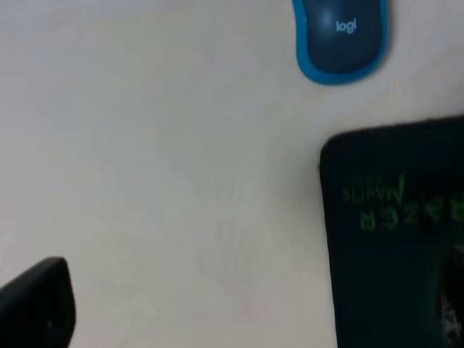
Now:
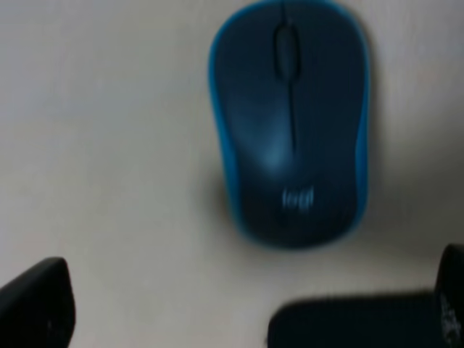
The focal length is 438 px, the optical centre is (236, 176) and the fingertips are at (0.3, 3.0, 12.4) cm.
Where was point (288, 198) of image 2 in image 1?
[340, 26]
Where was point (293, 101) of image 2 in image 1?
out of view
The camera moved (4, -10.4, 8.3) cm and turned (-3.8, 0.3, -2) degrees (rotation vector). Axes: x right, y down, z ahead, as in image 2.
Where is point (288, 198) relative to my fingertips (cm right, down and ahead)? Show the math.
Match in image 1: (340, 26)
Lens distortion: small
With the camera's turn undone = (340, 26) rotated by (3.8, -0.3, 2) degrees = (346, -3)
Shift in y = -3 − 198 = -201 px
Pixels from centre = -3 − 176 = -179 px
Depth = (focal length × move down − pixels from centre × move ahead) / shift = (438 × (-10.4) − (-179) × 8.3) / (-201) = (-4555.2 − (-1485.7)) / (-201) = -3069.5 / (-201) = 15.3 cm
Right of the camera = (x − centre x) × depth / focal length = (288 − 236) × 15.3 / 438 = 1.8 cm
Down from the camera = (y − centre y) × depth / focal length = (198 − 176) × 15.3 / 438 = 0.8 cm
Offset = (right, down, depth) − fingertips = (1.8, 0.8, 15.3) − (0.3, 3.0, 12.4) = (1.5, -2.2, 2.9) cm
Between the fingers? no
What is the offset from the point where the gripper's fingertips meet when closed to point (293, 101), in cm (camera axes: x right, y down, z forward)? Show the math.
Match in image 1: out of view, so can't triangulate
Depth ≈ 15.0 cm
Right of the camera = (x − centre x) × depth / focal length = (293 − 236) × 15.0 / 438 = 2.0 cm
Down from the camera = (y − centre y) × depth / focal length = (101 − 176) × 15.0 / 438 = -2.6 cm
Offset = (right, down, depth) − fingertips = (2.0, -2.6, 15.0) − (0.3, 3.0, 12.4) = (1.7, -5.6, 2.6) cm
Between the fingers? no
